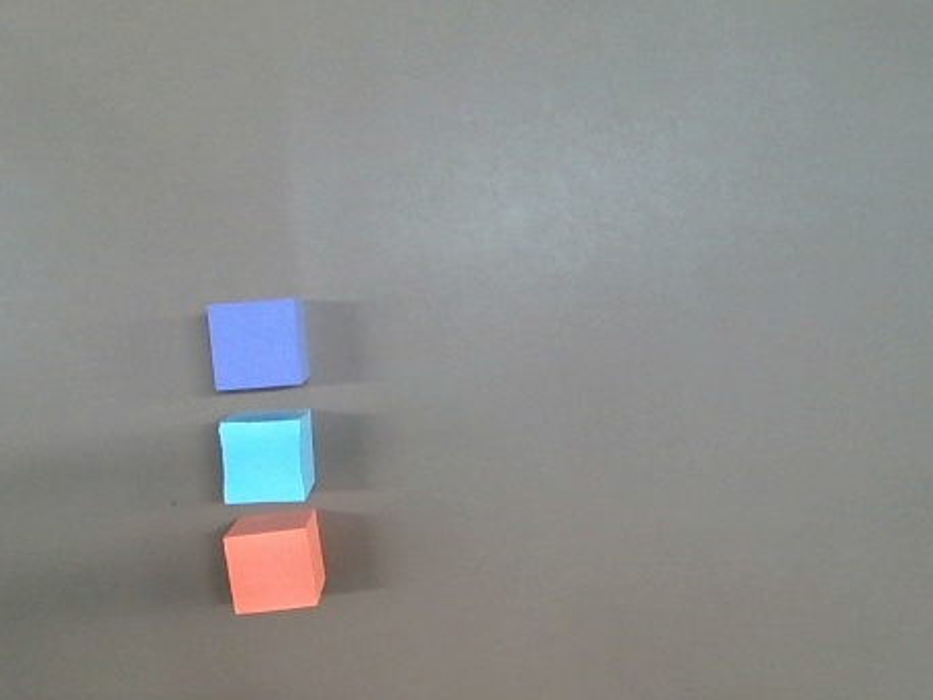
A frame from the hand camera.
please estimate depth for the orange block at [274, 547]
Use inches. Looks like 22.8 inches.
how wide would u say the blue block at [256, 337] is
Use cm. Close to 6.7 centimeters.
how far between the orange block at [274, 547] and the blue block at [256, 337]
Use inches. I get 6.0 inches.
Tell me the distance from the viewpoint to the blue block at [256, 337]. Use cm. Depth: 54.9 centimeters.
